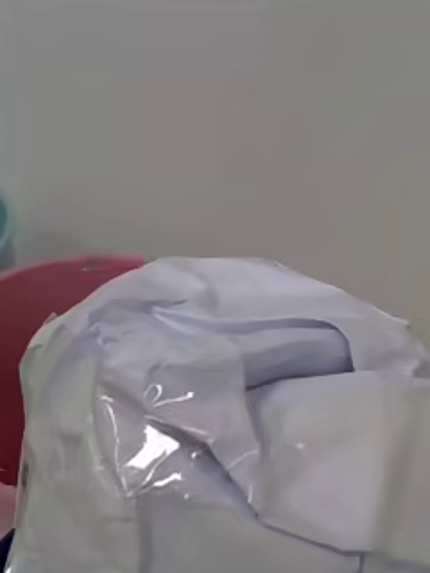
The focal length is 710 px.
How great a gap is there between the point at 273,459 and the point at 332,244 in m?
0.338

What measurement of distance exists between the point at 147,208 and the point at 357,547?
0.411 m

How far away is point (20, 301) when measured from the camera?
397 mm

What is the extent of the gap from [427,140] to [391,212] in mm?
46

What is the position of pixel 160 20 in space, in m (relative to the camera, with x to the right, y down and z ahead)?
(-0.031, -0.153, 0.409)

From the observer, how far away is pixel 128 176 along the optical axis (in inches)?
18.90

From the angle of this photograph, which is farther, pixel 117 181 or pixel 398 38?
pixel 117 181

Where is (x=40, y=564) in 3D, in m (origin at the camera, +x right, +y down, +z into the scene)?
(-0.024, 0.039, 0.097)

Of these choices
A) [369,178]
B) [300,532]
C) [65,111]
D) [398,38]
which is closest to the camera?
[300,532]

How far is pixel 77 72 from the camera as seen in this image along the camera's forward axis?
0.457m

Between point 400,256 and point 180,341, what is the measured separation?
0.319 m

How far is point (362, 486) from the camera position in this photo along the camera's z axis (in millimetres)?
95

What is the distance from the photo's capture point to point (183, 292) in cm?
11.5

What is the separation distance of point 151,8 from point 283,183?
0.415 feet

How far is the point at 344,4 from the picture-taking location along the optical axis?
351 mm

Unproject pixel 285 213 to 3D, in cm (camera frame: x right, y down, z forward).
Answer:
(4.3, -4.4, 43.1)

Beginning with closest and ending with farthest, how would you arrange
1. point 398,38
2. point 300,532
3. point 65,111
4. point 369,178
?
1. point 300,532
2. point 398,38
3. point 369,178
4. point 65,111

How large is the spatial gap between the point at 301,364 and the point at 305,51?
300mm

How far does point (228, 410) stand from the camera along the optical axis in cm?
9.8

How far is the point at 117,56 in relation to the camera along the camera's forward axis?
0.437 m

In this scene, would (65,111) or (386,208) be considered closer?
(386,208)

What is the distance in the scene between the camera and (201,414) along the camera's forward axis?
9.7 centimetres
